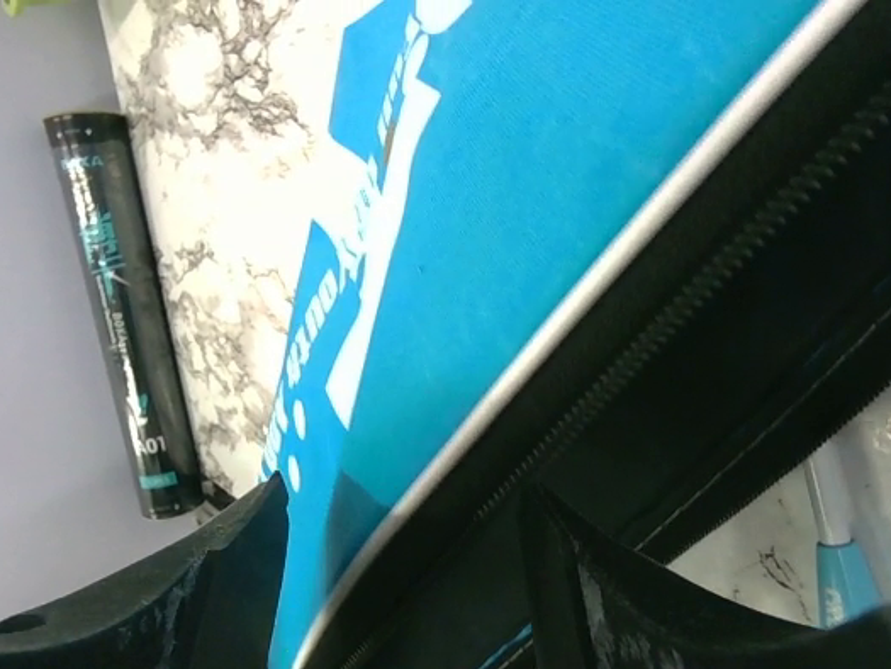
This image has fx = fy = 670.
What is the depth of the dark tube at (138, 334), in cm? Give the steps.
True size ≈ 38.7 cm
Edge pixels: (82, 112), (183, 512)
Size in pixels = √((183 − 82)² + (512 − 112)²) = 413 px
Depth = focal length × true size / size in pixels = 670 × 38.7 / 413 = 62.8 cm
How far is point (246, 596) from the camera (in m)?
0.115
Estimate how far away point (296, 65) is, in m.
0.343
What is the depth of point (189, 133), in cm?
49.3
